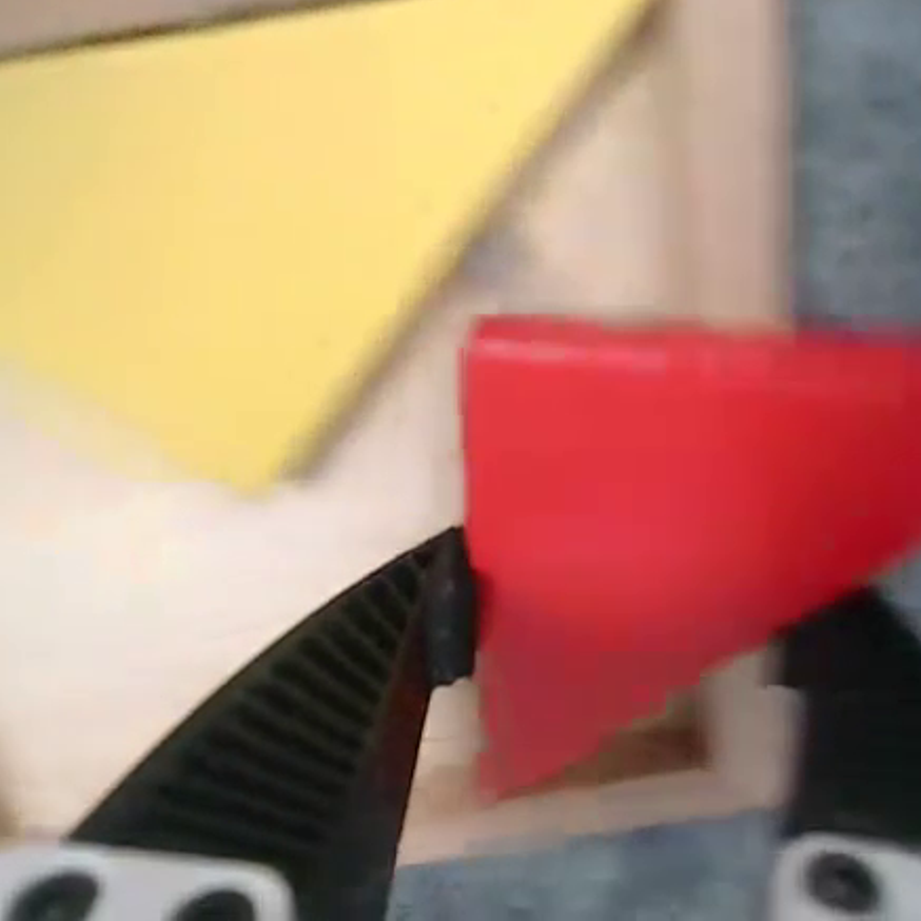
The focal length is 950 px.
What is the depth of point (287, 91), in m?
0.087
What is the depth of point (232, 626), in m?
0.121
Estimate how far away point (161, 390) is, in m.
0.099
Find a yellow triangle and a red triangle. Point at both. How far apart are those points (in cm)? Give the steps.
Yellow triangle: pixel (218, 226), depth ≈ 9.2 cm
Red triangle: pixel (700, 521), depth ≈ 11.1 cm
Offset across the image ≈ 5.8 cm
Depth offset = 11.1 - 9.2 = 1.9 cm
Distance = sqrt(offset across the image^2 + depth offset^2) = sqrt(5.8^2 + 1.9^2) = 6.1 cm
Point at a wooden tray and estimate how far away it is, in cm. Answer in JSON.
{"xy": [721, 163], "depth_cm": 9.7}
